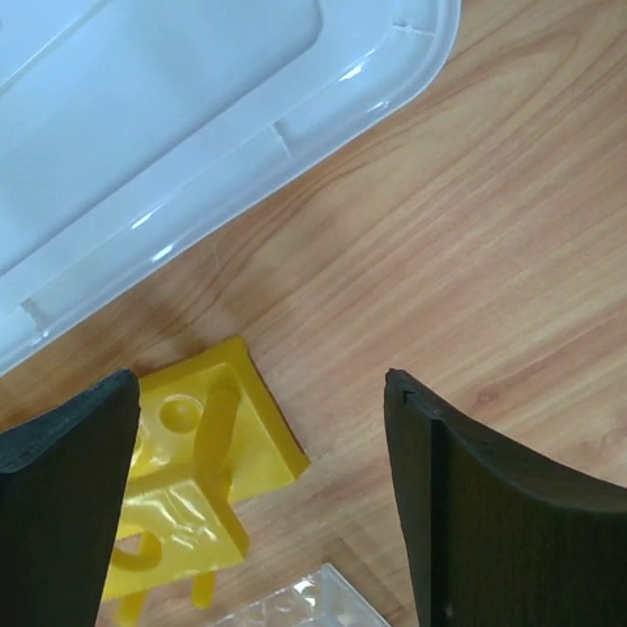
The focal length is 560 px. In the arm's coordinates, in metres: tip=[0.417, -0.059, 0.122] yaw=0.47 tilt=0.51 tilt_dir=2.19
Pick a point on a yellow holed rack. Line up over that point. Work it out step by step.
Yellow holed rack: pixel (209, 451)
Going straight down, the gripper lands at: (289, 273)
Gap right in the picture ≈ -0.023 m
Gap up in the picture ≈ -0.045 m
Picture right, in the arm's axes = (cos(yaw), sin(yaw)) = (cos(0.47), sin(0.47)) = (0.892, 0.453)
Picture up, in the arm's axes = (-sin(yaw), cos(yaw)) = (-0.453, 0.892)
Move = gap right * picture right + gap up * picture up = -0.023 * (0.892, 0.453) + (-0.045) * (-0.453, 0.892) = (0.000, -0.051) m
New position = tip + move = (0.417, -0.059) + (0.000, -0.051) = (0.417, -0.110) m
Length of the move = sqrt(0.000^2 + (-0.051)^2) = 0.051 m
Lined up before the move (within 0.02 m)? 0.051 >= 0.02, so no
